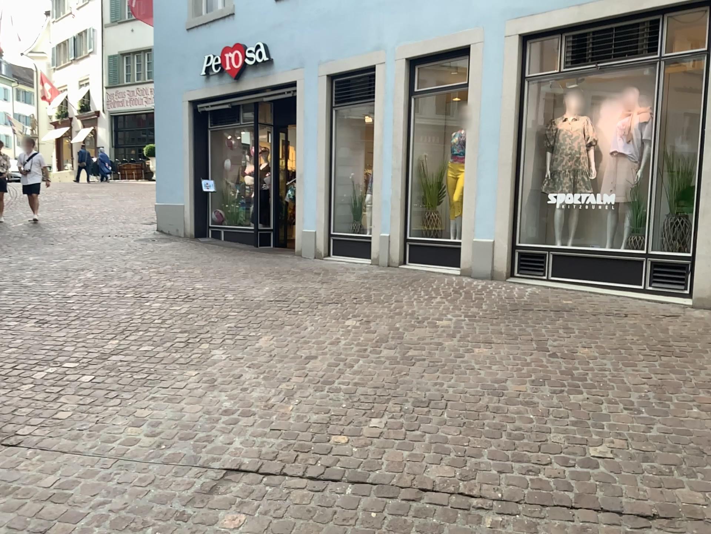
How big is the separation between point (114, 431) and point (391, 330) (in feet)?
7.51

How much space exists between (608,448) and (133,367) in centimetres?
307

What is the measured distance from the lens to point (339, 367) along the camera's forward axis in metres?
4.06

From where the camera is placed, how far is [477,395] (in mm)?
3535

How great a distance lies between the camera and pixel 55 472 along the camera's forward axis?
9.35 feet

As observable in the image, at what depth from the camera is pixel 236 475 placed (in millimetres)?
2752

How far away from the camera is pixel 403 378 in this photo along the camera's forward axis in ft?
12.6

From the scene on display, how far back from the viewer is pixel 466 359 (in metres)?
4.13

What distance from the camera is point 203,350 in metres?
4.47

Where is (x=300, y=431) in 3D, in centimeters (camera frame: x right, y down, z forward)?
(-26, 87, 316)

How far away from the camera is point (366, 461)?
2826mm

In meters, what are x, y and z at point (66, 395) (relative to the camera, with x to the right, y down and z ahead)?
(-1.79, 0.81, 3.76)

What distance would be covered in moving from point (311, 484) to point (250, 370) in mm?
1509

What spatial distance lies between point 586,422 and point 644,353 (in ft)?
4.23

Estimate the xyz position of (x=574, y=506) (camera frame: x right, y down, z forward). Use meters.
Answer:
(0.93, 0.98, 2.45)

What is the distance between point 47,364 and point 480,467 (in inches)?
127

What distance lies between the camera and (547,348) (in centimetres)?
430

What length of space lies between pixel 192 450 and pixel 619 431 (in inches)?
85.9
